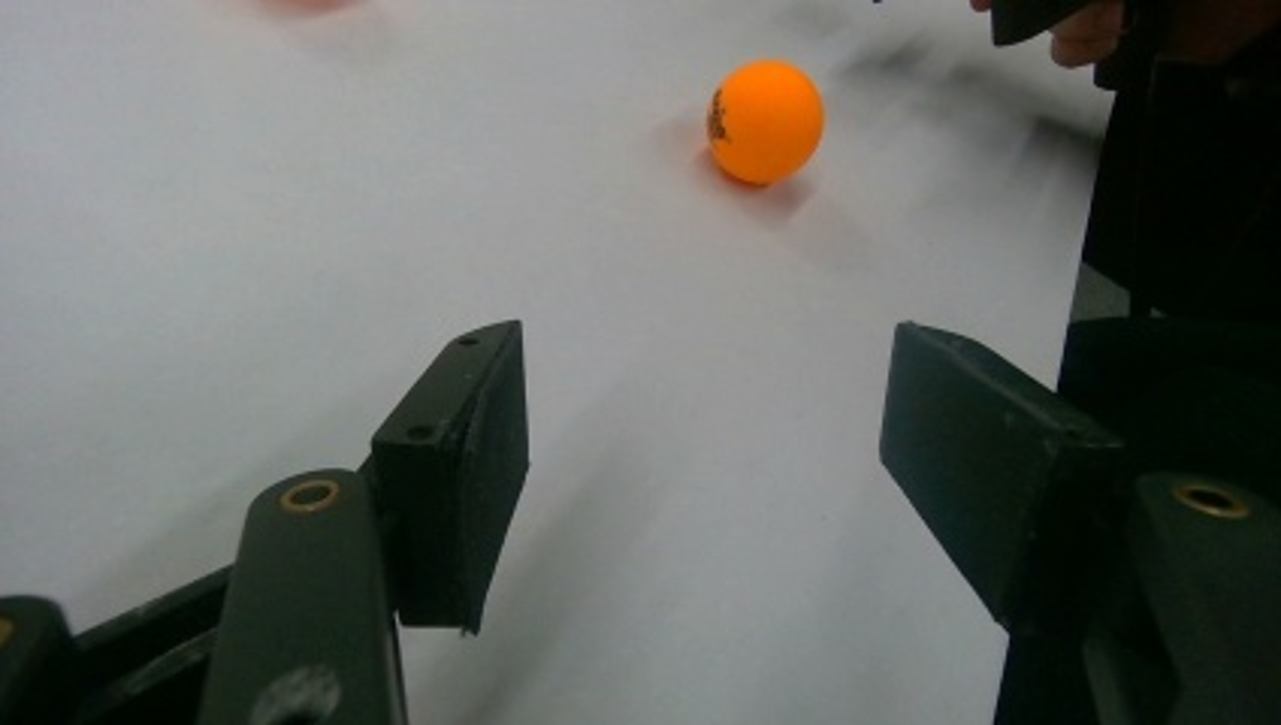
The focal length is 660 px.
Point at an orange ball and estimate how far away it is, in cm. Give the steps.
Position in the image: (765, 101)
Edge pixels: (765, 61), (765, 182)
Apparent size = 182 - 61 = 121 px
Real size ≈ 3.9 cm
Depth = focal length · real size / apparent size = 660 · 3.9 / 121 = 21.3 cm
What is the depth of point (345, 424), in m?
0.14
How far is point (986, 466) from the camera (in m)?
0.08
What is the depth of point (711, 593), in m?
0.14
